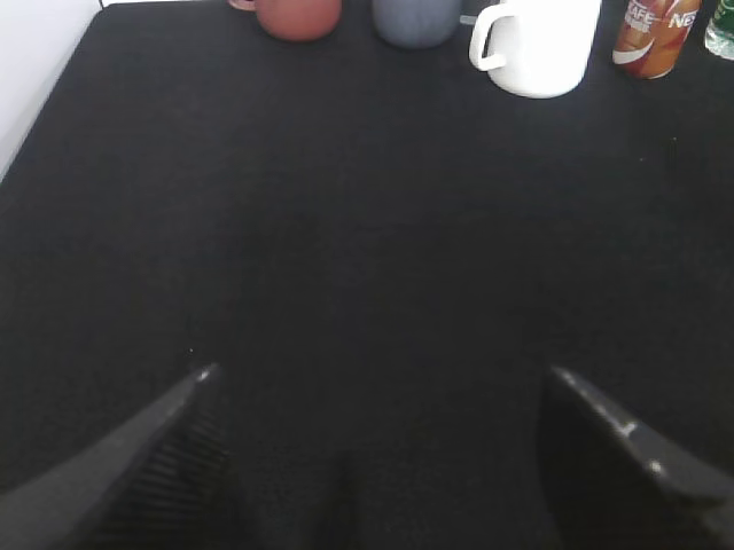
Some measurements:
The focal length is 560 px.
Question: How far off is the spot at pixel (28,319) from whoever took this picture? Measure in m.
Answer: Approximately 0.350 meters

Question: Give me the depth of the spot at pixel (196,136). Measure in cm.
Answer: Approximately 47.4 centimeters

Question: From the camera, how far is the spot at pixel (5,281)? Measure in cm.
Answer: Approximately 37.1 centimeters

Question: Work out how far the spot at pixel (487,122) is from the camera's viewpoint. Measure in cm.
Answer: Approximately 48.6 centimeters

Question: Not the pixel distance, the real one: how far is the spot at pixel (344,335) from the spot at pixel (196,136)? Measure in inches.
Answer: Approximately 9.4 inches

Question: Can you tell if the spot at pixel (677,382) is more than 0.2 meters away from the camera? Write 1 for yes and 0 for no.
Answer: 1

